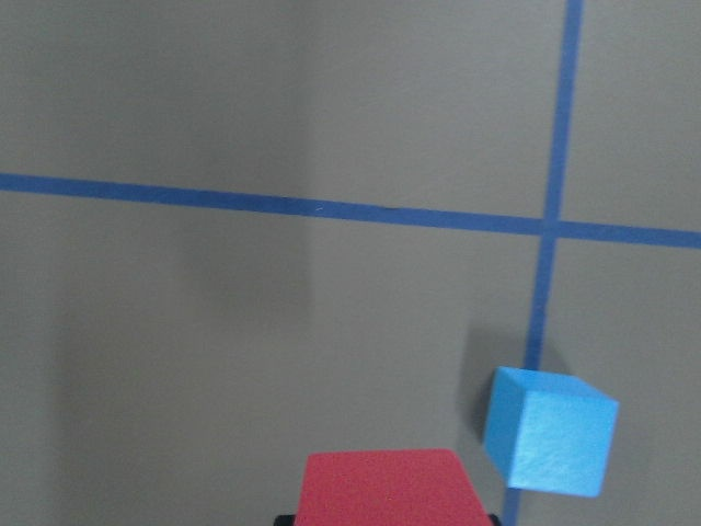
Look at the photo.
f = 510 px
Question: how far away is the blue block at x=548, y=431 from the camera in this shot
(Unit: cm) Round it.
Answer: 26 cm

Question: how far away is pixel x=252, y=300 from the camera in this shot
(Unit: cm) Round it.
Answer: 30 cm

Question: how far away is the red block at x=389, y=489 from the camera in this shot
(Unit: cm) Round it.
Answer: 14 cm

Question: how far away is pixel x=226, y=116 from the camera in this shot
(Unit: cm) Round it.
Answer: 29 cm

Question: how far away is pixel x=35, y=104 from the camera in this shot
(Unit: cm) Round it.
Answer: 29 cm

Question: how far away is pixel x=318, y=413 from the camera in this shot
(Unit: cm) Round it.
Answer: 31 cm

